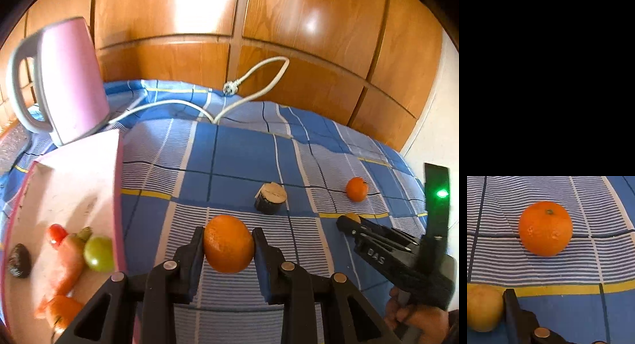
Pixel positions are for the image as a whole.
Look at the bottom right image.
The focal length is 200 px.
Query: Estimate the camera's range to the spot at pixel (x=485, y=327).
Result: about 0.103 m
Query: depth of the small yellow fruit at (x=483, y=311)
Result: about 0.100 m
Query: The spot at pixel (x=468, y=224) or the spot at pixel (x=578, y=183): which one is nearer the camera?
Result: the spot at pixel (x=468, y=224)
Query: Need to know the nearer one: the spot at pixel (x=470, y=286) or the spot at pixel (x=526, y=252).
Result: the spot at pixel (x=470, y=286)
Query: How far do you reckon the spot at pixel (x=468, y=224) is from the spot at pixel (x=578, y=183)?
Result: about 0.122 m
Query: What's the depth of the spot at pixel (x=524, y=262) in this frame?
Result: about 0.142 m
